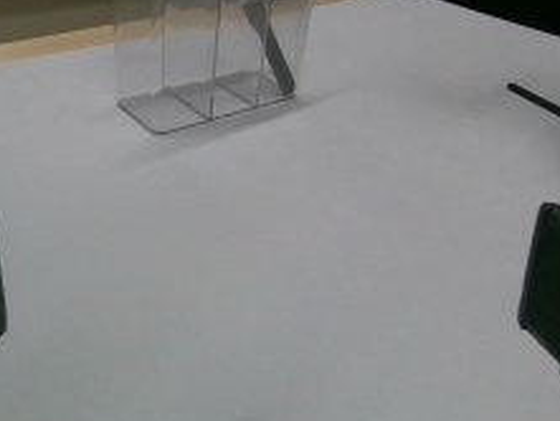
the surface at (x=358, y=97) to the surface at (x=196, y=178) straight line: 6.9 in
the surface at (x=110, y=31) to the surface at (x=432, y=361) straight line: 18.3 in
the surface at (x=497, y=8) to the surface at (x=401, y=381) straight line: 43.2 in
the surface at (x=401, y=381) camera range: 8.7 in
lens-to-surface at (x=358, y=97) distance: 17.1 in
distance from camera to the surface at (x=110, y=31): 21.6 in
